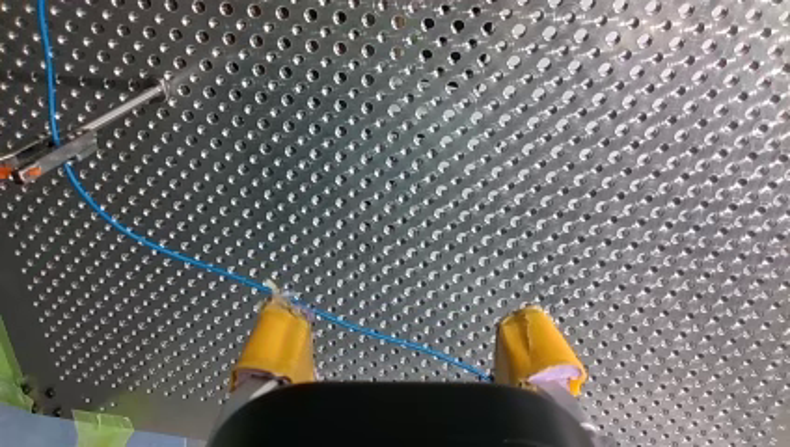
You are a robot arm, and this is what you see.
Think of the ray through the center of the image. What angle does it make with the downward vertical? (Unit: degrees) 29°.
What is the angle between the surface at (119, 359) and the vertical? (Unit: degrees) 90°.
